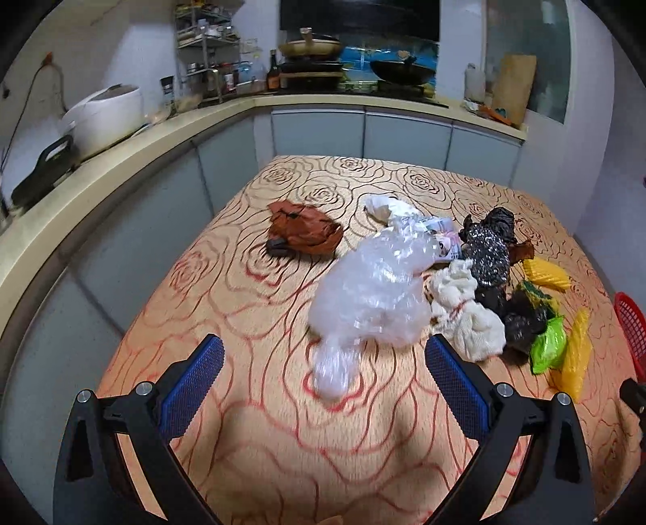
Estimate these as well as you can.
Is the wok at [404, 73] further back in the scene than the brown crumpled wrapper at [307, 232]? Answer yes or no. Yes.
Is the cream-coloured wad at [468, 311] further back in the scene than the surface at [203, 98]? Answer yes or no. No.
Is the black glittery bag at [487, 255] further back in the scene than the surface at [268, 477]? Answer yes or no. Yes.
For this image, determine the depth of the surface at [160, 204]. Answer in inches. Roughly 16.6 in from the viewpoint.
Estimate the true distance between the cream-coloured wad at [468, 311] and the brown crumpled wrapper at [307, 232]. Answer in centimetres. It comes to 15.7 cm.
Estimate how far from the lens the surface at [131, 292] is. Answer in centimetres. That's 35.4 cm.
